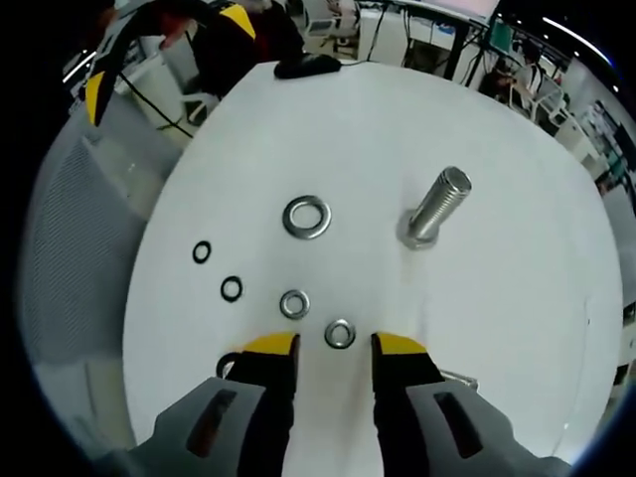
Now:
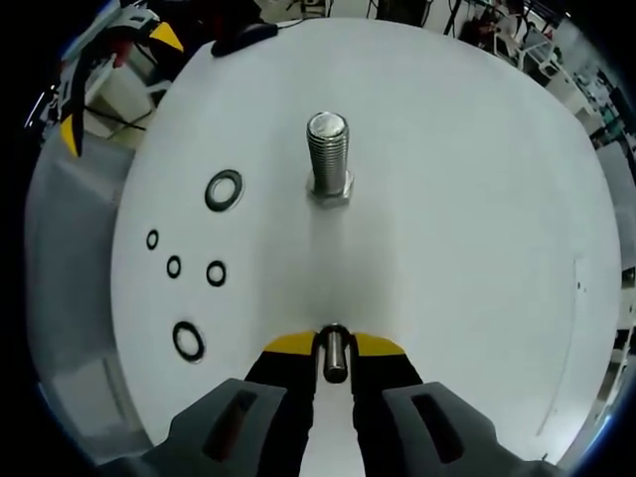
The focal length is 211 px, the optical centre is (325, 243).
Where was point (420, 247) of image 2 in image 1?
[484, 289]
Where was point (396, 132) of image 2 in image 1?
hidden
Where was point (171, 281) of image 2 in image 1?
[226, 304]
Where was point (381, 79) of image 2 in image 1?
[442, 133]
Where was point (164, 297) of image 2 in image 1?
[211, 322]
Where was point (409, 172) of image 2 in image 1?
[474, 223]
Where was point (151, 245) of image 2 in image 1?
[199, 259]
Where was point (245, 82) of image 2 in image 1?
[318, 111]
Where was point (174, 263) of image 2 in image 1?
[232, 285]
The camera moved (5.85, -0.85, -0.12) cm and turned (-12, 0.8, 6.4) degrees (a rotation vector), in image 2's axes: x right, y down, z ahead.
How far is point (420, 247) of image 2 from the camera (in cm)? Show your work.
Match in image 1: (484, 289)
Lens distortion: too large to triangulate
Depth by eye ≈ 13.3 cm
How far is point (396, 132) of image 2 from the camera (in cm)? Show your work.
Match in image 1: hidden, so can't triangulate
Depth by eye ≈ 15.1 cm
